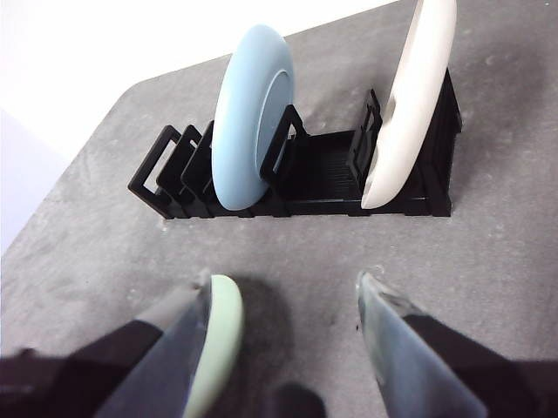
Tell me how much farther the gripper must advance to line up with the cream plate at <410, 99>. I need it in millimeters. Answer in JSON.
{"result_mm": 148}
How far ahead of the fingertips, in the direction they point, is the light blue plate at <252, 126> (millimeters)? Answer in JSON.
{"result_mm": 248}
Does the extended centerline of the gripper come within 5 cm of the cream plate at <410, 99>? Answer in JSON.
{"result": false}
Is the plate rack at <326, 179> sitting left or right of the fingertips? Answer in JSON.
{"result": "right"}
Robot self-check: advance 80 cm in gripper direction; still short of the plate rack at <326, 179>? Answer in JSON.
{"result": false}
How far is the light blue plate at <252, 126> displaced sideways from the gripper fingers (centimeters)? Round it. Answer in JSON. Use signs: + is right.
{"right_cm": -3}
